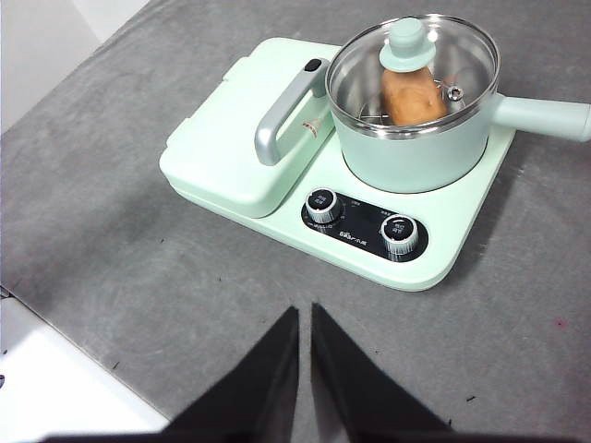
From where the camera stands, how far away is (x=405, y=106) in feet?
1.257

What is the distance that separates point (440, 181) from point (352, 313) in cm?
15.7

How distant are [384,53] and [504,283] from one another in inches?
9.58

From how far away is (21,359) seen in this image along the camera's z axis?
49.4cm

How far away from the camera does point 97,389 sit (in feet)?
1.473

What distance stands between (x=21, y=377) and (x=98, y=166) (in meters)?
0.318

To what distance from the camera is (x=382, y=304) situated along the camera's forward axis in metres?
0.420

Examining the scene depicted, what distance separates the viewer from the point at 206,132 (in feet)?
1.634

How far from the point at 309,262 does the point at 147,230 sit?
0.236m

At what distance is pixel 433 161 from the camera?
14.90 inches

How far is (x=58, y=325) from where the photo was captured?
1.666 feet

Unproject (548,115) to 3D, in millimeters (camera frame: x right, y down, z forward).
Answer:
(207, -89, 354)

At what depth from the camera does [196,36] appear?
79.6 cm

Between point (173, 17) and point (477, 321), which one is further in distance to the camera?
point (173, 17)

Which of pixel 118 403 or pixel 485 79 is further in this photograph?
pixel 118 403

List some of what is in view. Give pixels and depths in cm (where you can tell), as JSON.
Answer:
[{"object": "small mint-green steamer", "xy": [415, 152], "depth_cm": 36.8}, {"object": "closed flat grill cover", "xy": [240, 139], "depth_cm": 47.4}, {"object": "chrome handle", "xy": [282, 114], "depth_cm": 42.7}, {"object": "orange-brown potato", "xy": [413, 98], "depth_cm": 38.0}, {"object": "glass lid", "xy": [413, 75]}]

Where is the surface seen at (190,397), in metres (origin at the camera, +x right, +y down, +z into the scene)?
(-0.112, 0.178, 0.419)

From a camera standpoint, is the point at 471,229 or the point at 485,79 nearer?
the point at 485,79
